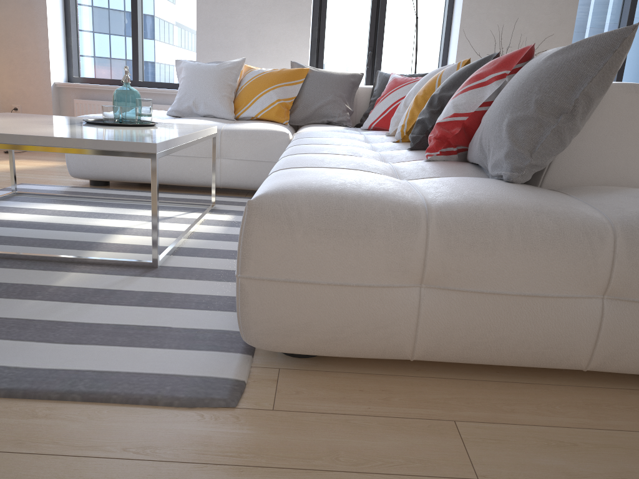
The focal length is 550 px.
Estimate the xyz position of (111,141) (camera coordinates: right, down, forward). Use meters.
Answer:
(-0.69, -0.32, 1.83)

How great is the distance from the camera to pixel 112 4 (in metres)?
5.24

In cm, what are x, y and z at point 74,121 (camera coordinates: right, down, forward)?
(-112, -54, 253)

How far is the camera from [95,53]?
17.6 feet

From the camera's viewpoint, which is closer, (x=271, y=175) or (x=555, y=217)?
(x=555, y=217)

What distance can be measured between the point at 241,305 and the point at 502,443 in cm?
61

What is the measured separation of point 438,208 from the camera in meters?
1.23

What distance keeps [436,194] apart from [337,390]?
511 millimetres

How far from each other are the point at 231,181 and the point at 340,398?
2.32m

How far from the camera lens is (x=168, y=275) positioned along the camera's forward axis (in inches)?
73.7

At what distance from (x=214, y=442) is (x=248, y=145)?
245cm

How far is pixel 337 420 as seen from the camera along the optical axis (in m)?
1.12

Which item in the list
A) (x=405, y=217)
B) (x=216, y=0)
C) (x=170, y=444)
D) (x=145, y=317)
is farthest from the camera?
(x=216, y=0)

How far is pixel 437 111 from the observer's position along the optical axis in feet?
7.49

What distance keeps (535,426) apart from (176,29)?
513 centimetres

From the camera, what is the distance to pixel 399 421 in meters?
1.13

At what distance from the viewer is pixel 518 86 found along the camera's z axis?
1.57 m

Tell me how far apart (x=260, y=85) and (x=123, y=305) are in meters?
2.56

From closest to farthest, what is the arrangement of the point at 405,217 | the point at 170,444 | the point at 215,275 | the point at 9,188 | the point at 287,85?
1. the point at 170,444
2. the point at 405,217
3. the point at 215,275
4. the point at 9,188
5. the point at 287,85

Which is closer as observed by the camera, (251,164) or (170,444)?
(170,444)

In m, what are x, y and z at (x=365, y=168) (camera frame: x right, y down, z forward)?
(0.14, -0.22, 1.71)

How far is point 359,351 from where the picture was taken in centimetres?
128
